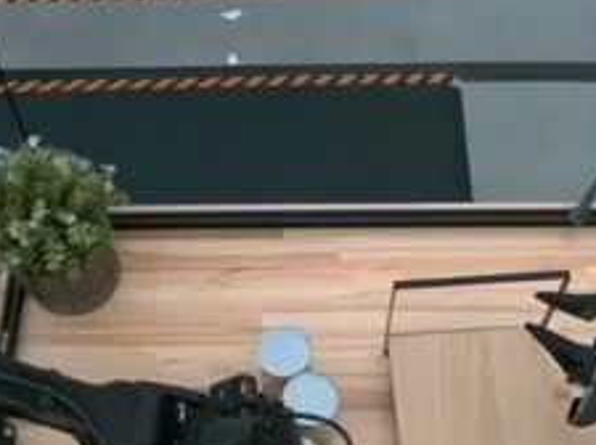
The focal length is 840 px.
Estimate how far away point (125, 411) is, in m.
0.739
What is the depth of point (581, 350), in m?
0.841
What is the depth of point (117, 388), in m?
0.743
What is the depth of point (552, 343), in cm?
85.3
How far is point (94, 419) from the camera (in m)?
0.724
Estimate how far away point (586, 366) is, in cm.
82.9
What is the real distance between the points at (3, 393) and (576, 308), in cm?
56.3
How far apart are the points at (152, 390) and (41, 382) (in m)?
0.097
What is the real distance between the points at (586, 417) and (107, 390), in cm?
45.3
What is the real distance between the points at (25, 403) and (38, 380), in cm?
2.4
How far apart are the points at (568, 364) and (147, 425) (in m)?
0.430
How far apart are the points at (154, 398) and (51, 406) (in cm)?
9.0
